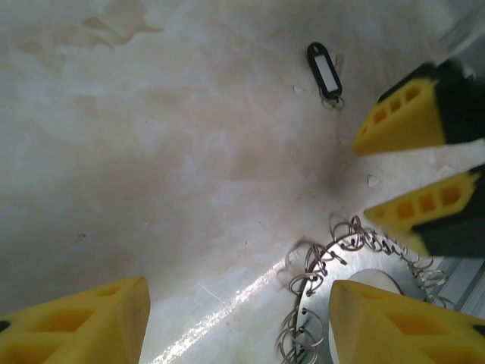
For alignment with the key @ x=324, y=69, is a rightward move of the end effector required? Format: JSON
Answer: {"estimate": true}
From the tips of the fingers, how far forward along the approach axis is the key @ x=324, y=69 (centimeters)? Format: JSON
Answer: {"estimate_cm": 18.9}
